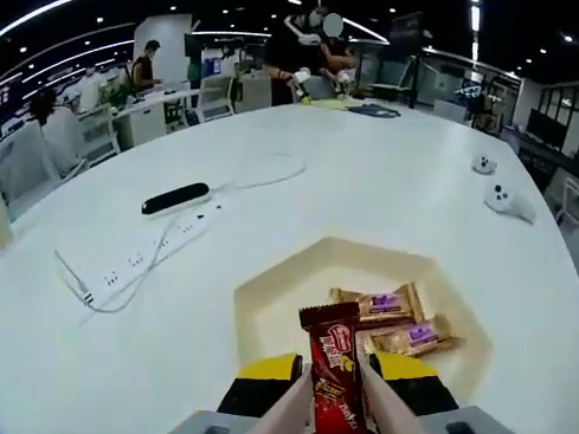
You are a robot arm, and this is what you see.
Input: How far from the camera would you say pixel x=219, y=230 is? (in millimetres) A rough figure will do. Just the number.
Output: 322
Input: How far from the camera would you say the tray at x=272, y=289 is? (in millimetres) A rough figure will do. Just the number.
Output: 217
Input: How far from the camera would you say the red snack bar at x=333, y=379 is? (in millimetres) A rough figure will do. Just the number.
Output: 91
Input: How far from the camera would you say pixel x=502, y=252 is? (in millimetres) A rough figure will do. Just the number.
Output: 270
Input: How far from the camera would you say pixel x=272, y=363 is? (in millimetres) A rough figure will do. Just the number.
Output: 90
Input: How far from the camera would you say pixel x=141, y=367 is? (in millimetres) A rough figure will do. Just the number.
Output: 162
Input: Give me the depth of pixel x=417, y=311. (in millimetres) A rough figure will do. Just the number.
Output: 182
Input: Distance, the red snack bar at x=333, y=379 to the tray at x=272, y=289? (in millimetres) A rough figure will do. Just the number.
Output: 130
